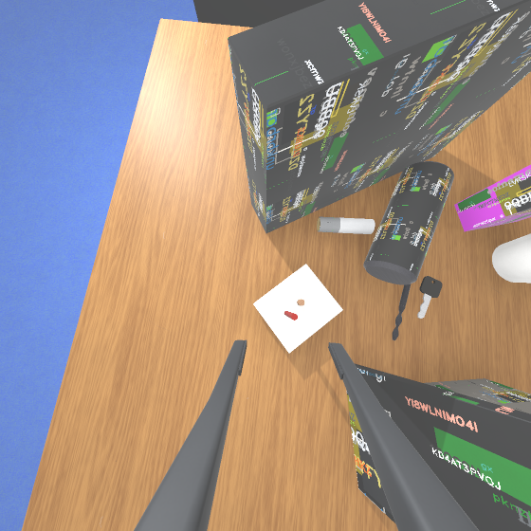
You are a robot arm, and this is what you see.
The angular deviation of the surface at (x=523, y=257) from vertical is 7 degrees.
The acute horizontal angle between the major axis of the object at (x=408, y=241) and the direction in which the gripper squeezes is 65 degrees.
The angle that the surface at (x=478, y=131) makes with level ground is 0 degrees.
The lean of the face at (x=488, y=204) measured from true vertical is 0 degrees.
